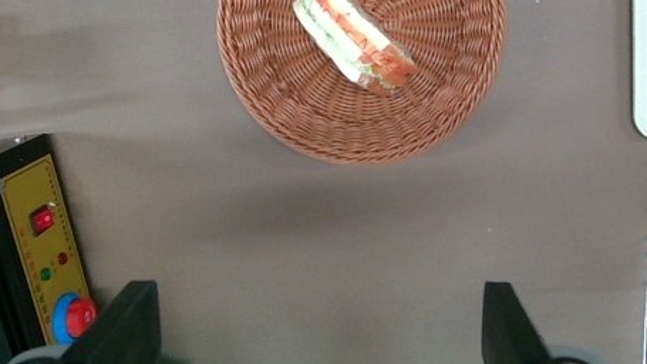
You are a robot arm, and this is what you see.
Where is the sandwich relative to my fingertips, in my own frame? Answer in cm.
right: 0.2cm, up: 6.7cm, forward: 35.8cm
